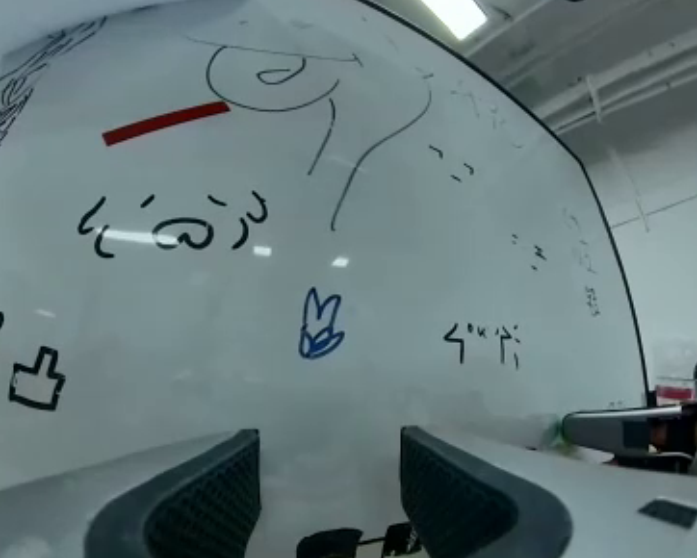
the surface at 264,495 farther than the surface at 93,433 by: 23 mm
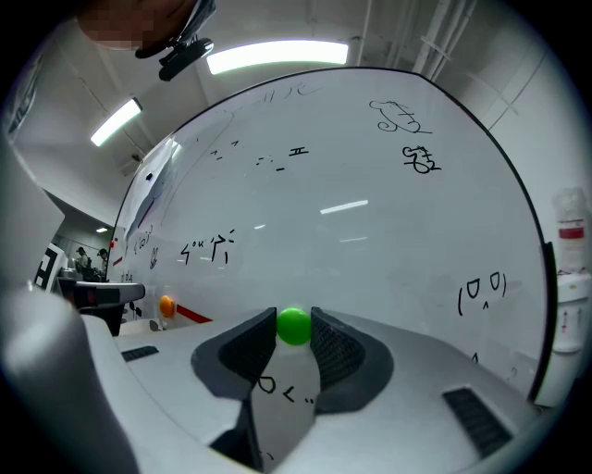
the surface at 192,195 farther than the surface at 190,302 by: 51 mm
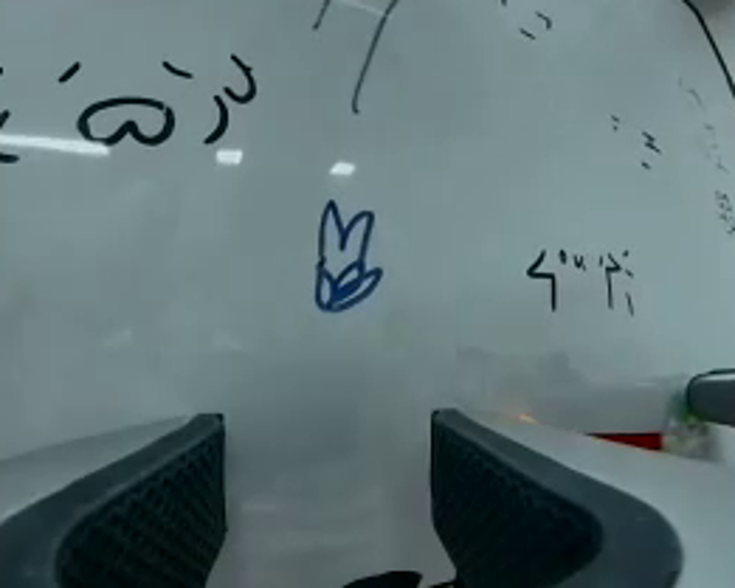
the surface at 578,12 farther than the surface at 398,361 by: 132 mm
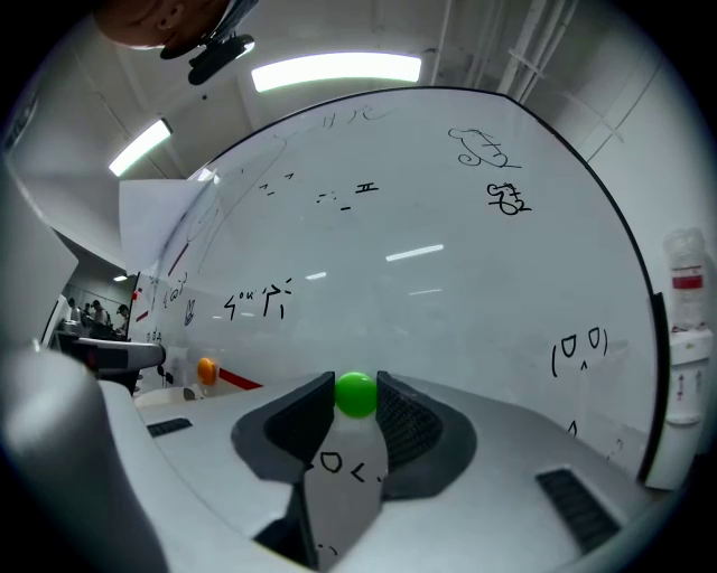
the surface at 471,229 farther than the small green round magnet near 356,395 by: 23 mm
